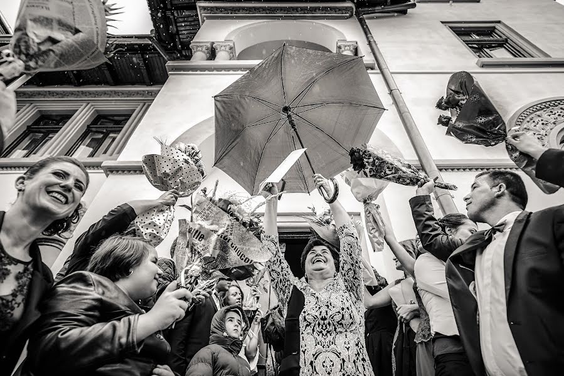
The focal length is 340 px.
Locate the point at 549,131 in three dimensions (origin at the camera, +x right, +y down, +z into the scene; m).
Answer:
(4.56, -0.97, 5.88)

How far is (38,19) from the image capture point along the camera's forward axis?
6.09 ft

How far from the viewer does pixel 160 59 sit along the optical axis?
1001 centimetres

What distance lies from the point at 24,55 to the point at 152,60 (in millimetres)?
8972

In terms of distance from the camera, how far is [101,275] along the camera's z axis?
177cm

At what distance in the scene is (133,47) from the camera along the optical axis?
9805mm

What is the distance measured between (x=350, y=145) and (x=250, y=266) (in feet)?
8.66

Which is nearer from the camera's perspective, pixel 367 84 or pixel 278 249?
pixel 278 249

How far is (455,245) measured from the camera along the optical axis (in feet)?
7.88

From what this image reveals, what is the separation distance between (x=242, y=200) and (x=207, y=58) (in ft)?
24.6

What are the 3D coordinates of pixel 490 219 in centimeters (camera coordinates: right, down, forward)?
(138, 21, 228)

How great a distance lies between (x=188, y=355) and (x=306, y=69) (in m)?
3.44

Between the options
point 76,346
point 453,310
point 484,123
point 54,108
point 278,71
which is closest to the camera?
point 76,346

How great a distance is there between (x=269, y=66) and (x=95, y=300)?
3549 mm

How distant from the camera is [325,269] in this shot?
295 cm

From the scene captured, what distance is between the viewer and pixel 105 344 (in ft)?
4.52

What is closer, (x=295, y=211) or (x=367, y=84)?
(x=367, y=84)

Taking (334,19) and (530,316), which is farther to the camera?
(334,19)

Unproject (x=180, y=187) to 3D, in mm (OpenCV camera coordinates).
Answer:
(-810, -7, 2746)

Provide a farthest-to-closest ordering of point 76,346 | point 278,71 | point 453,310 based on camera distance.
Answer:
point 278,71, point 453,310, point 76,346

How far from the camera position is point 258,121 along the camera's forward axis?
4227mm

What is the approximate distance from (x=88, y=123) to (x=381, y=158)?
8.62m

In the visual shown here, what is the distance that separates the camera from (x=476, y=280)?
1.89 metres
